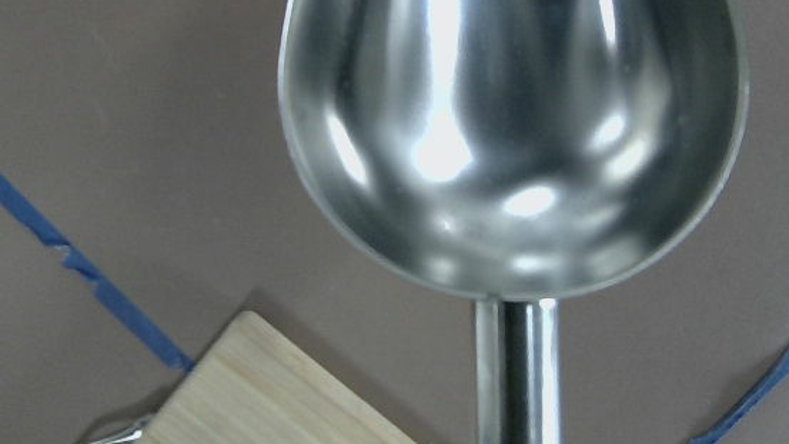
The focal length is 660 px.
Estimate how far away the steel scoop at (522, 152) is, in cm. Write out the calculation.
Actual size ≈ 9.8 cm
Endpoints: (290, 152), (736, 152)
Apparent size = 736 − 290 = 446 px
Distance from the camera = focal length × actual size / apparent size = 660 × 9.8 / 446 = 14.5 cm
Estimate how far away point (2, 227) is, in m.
0.30
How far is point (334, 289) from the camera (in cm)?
30.2
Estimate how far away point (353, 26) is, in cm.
14.3
